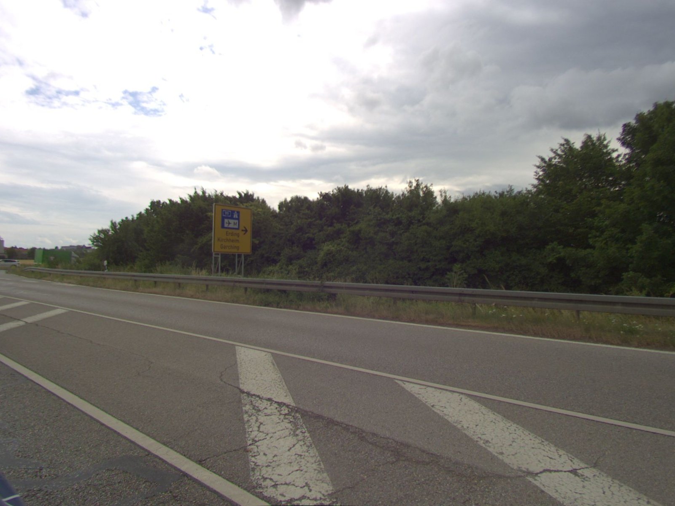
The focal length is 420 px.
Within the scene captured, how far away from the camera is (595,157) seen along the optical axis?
21545 millimetres

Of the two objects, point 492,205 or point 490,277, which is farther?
point 492,205

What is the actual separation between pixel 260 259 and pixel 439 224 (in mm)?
12375

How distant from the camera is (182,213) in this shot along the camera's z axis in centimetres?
3043

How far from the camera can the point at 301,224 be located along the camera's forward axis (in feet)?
99.9

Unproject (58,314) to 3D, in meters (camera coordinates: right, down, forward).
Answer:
(-7.52, 1.61, 10.87)

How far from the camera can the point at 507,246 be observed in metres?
20.2

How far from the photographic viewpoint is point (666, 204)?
600 inches

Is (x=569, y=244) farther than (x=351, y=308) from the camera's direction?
Yes

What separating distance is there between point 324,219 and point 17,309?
61.5ft

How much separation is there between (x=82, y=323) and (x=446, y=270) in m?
15.4

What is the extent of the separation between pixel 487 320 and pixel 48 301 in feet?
47.3

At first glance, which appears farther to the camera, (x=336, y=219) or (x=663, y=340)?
(x=336, y=219)

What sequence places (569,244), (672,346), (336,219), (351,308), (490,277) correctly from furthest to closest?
1. (336,219)
2. (569,244)
3. (490,277)
4. (351,308)
5. (672,346)

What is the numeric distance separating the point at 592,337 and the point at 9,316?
13245mm

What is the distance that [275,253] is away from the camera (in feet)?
88.9

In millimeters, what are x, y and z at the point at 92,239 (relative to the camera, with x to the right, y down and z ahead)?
(-22560, -1178, 37427)

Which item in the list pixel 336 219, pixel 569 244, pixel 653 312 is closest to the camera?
pixel 653 312

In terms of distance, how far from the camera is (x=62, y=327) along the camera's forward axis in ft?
28.8

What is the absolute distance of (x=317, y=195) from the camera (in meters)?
29.4

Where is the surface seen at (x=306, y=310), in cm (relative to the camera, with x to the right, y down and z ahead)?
(-87, 152, 1146)

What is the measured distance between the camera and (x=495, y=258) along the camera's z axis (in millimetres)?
18852

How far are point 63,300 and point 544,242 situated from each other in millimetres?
20993
